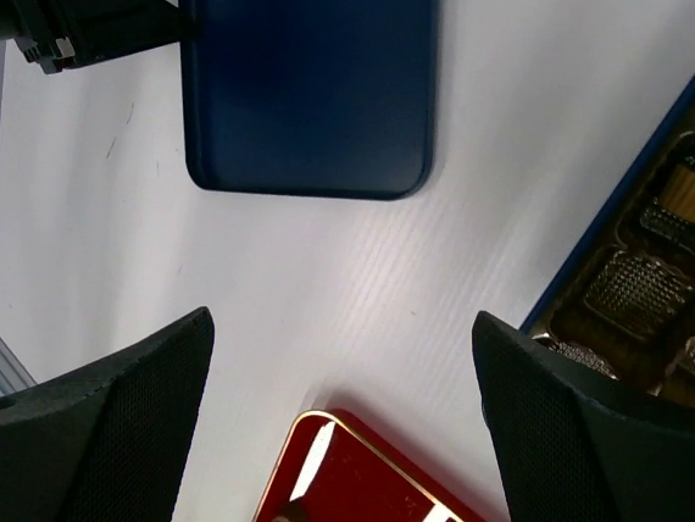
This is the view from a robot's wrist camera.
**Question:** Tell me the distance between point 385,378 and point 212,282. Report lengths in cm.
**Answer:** 15.2

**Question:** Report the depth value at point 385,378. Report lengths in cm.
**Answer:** 28.5

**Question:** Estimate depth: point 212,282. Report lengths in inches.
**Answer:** 14.0

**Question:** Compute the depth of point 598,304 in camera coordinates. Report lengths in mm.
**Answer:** 207

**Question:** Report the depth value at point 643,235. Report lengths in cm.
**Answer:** 19.2

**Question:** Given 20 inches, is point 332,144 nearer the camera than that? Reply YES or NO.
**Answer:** YES

